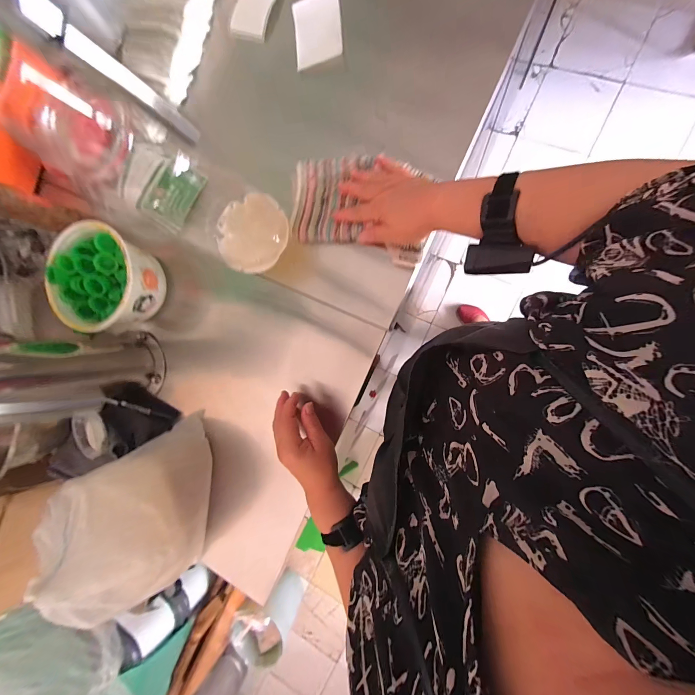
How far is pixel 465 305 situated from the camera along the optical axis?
1403 millimetres

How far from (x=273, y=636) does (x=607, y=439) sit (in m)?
2.10

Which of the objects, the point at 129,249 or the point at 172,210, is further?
the point at 172,210

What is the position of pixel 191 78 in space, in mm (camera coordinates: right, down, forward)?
(-285, -492, 535)

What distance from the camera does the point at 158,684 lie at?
3.669ft

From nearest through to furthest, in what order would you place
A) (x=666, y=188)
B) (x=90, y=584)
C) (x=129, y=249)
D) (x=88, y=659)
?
1. (x=666, y=188)
2. (x=90, y=584)
3. (x=129, y=249)
4. (x=88, y=659)

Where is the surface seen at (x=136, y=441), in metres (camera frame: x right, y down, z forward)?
(-0.374, 0.166, 0.518)

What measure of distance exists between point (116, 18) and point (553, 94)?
1772 mm

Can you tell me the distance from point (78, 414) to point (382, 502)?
0.56m

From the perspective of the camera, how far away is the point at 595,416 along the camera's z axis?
0.15m

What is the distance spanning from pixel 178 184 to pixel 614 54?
206.5cm

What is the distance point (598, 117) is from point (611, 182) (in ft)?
5.60

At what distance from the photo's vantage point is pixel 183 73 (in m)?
0.52

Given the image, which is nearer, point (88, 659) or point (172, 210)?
point (172, 210)

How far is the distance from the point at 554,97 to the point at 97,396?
213.5cm

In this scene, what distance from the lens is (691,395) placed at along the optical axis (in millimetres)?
118

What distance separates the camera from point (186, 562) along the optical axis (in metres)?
0.48

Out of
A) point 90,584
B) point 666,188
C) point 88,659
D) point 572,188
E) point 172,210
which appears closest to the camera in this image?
point 666,188

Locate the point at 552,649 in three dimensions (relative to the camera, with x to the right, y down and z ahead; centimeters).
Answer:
(8.9, 13.2, 12.7)

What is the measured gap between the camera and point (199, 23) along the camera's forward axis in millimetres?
510

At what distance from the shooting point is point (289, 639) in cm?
157.5

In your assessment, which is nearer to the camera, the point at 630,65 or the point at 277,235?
the point at 277,235

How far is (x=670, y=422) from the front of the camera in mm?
114
